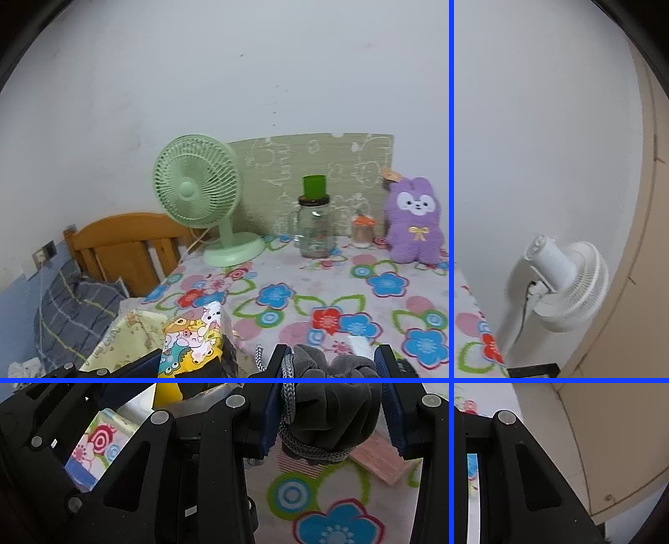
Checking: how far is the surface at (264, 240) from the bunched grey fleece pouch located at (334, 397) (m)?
0.669 m.
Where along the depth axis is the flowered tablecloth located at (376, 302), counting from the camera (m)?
0.462 m.
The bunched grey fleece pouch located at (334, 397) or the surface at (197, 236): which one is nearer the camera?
The bunched grey fleece pouch located at (334, 397).
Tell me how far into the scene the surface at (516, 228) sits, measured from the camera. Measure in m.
0.633 m.
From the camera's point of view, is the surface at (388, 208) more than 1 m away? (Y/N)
N.
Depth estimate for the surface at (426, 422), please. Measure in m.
0.070 m.
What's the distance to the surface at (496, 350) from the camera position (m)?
0.347 m.
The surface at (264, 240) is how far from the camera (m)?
0.708 m.
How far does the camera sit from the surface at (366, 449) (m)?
0.235 m.
